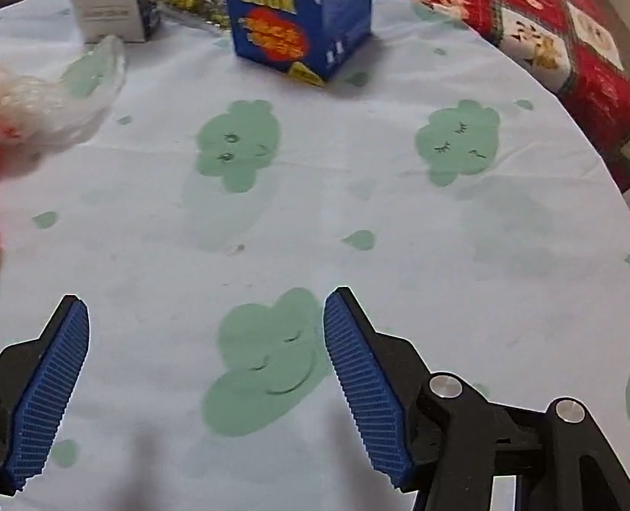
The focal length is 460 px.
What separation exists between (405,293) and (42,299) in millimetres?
156

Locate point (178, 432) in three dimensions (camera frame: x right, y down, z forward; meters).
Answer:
(-0.046, 0.066, 0.155)

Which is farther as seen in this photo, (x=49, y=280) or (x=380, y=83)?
(x=380, y=83)

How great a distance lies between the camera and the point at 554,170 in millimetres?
228

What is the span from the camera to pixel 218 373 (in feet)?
0.56

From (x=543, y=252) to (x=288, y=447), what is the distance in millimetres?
141

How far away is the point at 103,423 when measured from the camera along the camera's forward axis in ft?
0.50

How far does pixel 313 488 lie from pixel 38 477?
0.328 ft

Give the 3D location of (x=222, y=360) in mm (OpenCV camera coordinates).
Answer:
(-34, 41, 173)

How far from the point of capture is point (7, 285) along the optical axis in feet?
0.59

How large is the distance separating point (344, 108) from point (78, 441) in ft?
0.70

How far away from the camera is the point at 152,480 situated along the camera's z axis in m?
0.14

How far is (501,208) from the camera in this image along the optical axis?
0.706 feet

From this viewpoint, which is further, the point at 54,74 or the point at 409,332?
the point at 54,74

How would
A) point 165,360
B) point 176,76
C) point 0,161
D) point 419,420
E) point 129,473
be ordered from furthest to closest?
point 176,76
point 0,161
point 165,360
point 129,473
point 419,420

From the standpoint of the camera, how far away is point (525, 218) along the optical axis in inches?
8.34

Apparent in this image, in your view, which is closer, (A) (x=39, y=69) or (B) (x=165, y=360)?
(B) (x=165, y=360)

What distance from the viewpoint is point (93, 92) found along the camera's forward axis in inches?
10.03

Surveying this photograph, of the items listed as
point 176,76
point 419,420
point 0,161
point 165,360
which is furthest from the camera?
point 176,76

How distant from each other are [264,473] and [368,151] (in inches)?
6.37

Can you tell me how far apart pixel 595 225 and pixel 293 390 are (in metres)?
0.17

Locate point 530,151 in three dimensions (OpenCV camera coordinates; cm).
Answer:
(12.4, -5.2, 23.6)

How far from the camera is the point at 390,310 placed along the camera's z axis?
0.19 meters
